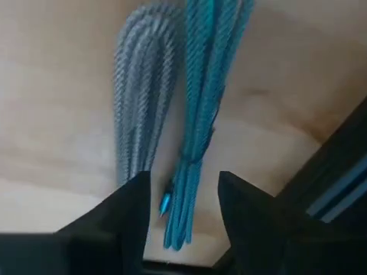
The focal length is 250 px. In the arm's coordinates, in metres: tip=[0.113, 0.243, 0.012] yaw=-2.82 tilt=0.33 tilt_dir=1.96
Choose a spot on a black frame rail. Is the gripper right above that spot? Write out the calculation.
Black frame rail: pixel (345, 169)
Spot straight below the gripper: (182, 144)
Error right in the image ≈ 0.083 m
Error up in the image ≈ -0.009 m
Image right, in the arm's axes = (cos(yaw), sin(yaw)) = (cos(-2.82), sin(-2.82)) = (-0.949, -0.316)
Image up, in the arm's axes = (-sin(yaw), cos(yaw)) = (0.316, -0.949)
Move = error right * image right + error up * image up = 0.083 * (-0.949, -0.316) + (-0.009) * (0.316, -0.949) = (-0.082, -0.018) m
Goal = tip + move = (0.113, 0.243) + (-0.082, -0.018) = (0.031, 0.225) m
Distance to move = sqrt((-0.082)^2 + (-0.018)^2) = 0.084 m
Lined up (within 0.02 m)? 0.084 >= 0.02, so no
